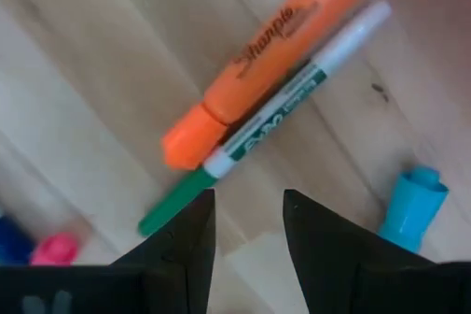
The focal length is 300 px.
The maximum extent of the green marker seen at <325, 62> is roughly 13.8 cm.
